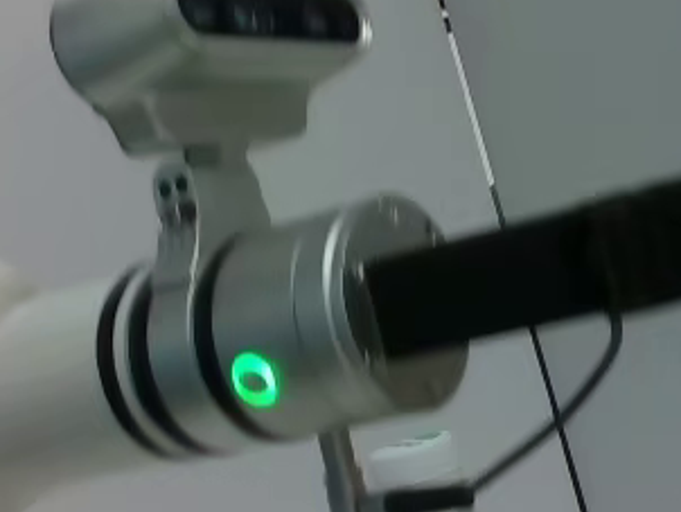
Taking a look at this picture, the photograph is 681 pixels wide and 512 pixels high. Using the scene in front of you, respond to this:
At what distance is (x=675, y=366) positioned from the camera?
0.83 meters

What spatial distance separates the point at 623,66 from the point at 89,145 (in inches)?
13.22

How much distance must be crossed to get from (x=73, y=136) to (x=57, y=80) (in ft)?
0.12

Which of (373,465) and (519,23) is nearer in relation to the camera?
(373,465)

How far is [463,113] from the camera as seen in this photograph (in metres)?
0.96

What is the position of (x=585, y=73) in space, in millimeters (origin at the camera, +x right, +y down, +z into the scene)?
(152, -114, 835)

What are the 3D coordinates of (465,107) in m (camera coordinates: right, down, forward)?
(0.088, -0.106, 0.965)

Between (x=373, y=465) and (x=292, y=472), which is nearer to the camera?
(x=373, y=465)

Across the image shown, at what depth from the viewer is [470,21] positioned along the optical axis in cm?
94.2

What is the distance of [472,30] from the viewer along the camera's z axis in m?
0.94

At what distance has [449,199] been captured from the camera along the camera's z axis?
37.54 inches

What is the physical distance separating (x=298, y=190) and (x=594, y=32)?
0.23 metres

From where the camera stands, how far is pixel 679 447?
843 millimetres

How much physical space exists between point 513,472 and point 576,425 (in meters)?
0.05

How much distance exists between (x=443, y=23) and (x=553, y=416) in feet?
0.95

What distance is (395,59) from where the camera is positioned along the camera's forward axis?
952mm

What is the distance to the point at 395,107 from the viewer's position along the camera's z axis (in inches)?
37.34

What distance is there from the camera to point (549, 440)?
95.8 centimetres

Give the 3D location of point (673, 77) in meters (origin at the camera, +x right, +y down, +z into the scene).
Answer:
(0.190, -0.102, 0.764)

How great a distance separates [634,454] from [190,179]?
59.1 cm
